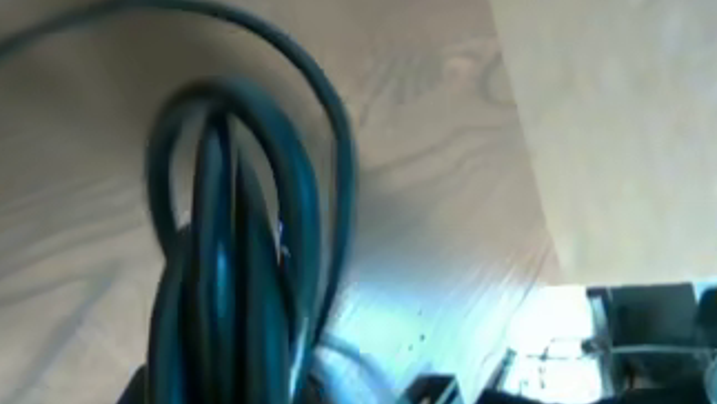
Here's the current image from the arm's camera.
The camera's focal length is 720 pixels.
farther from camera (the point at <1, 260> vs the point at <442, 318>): the point at <442, 318>
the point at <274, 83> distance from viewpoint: 47.4 cm
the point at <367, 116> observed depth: 57.7 cm
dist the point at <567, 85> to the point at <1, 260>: 70.5 cm
